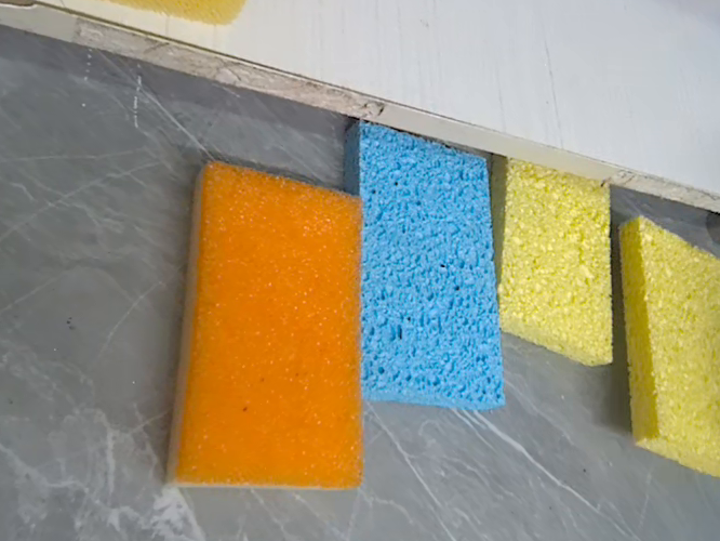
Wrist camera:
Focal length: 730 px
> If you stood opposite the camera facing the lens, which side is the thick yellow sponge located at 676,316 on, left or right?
left
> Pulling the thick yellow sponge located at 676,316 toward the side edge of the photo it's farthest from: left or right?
left
